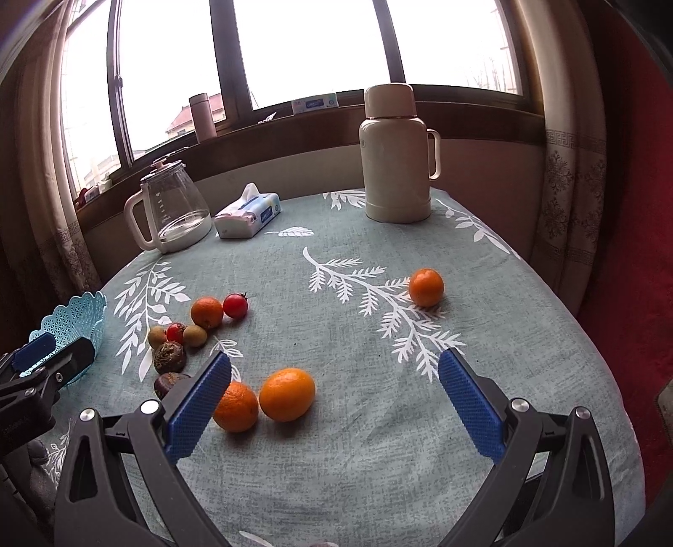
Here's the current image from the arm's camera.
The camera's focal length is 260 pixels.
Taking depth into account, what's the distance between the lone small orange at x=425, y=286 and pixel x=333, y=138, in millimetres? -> 566
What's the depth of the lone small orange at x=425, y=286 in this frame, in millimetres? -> 247
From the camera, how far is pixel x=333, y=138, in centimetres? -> 64
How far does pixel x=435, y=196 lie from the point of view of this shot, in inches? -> 20
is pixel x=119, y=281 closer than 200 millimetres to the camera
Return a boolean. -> false
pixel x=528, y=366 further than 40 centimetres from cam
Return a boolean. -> false
